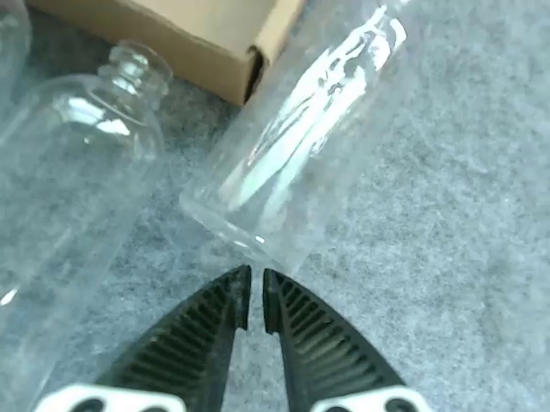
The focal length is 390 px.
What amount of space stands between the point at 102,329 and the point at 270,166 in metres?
0.077

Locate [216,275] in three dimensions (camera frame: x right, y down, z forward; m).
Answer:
(-0.023, 0.024, 0.133)

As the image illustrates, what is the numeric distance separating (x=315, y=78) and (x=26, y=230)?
0.113 m

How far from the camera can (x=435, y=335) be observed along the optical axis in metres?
0.145

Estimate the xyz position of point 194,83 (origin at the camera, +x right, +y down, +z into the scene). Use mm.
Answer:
(-32, -44, 141)

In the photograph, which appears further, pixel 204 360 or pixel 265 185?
pixel 265 185

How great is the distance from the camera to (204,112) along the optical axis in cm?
14.0

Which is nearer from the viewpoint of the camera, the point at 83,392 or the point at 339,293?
the point at 83,392

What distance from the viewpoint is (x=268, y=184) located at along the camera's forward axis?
0.140 meters

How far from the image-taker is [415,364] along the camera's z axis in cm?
14.2

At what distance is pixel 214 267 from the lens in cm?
13.3

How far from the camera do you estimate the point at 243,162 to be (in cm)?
14.0

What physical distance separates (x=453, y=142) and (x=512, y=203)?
35 millimetres

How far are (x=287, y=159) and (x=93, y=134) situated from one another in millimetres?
67

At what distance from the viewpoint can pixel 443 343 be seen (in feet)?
0.475

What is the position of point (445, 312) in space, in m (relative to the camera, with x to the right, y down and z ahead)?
(0.061, 0.040, 0.146)

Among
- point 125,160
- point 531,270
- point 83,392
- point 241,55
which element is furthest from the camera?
point 531,270

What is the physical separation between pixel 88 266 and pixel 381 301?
10.2cm

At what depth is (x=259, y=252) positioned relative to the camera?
5.37 inches

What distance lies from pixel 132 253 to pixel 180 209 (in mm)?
21

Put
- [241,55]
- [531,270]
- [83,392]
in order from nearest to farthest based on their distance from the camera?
1. [83,392]
2. [241,55]
3. [531,270]

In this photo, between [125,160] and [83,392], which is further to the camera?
[125,160]

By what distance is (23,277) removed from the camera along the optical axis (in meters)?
0.122
